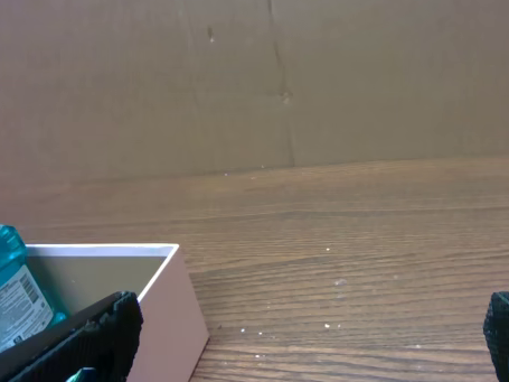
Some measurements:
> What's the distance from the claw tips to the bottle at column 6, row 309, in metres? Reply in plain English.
Distance from the claw tips to the bottle at column 6, row 309 is estimated at 0.291 m.
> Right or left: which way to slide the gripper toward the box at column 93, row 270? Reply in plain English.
To center on the box at column 93, row 270, the arm must translate left.
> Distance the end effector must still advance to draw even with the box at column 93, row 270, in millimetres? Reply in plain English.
The gripper's remaining advance to be level with the box at column 93, row 270 is 173 mm.
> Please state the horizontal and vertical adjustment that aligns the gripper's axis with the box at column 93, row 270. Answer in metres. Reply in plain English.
Aligning the claw with the box at column 93, row 270 in the gripper's frame takes 0.183 m left and 0.127 m down.
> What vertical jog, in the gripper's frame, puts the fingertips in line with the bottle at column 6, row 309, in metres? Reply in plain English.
The up/down move of the end effector in its own frame that lines it up with the bottle at column 6, row 309 is 0.129 m down.
